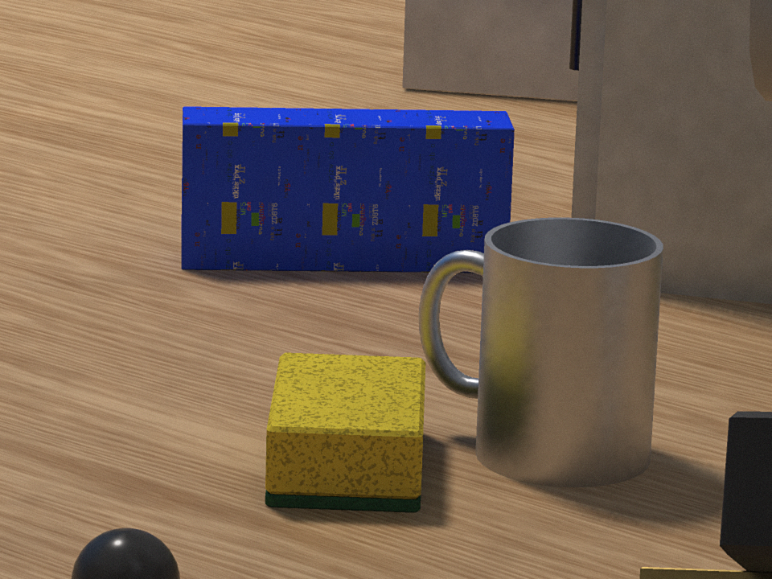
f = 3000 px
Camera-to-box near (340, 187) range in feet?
5.4 ft

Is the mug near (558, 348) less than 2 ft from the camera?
no

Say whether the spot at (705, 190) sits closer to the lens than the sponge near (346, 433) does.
no

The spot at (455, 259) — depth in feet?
4.6 ft

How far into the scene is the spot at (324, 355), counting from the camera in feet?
4.6 ft

